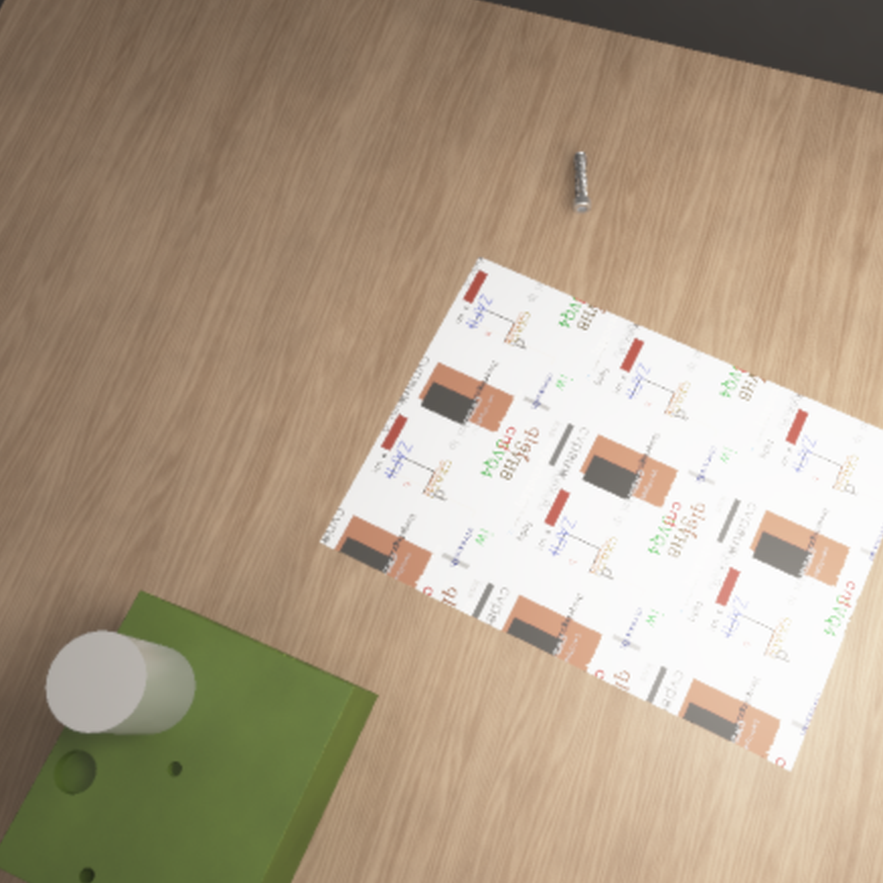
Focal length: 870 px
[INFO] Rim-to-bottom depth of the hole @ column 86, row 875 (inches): 0.5 inches
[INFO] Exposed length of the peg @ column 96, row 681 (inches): 2.2 inches
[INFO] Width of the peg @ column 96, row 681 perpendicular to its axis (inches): 1.7 inches
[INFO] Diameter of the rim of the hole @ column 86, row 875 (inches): 0.3 inches
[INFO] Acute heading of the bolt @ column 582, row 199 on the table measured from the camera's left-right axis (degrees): 89 deg
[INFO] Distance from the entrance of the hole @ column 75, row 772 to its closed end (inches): 0.3 inches
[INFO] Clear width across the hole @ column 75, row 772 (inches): 0.8 inches
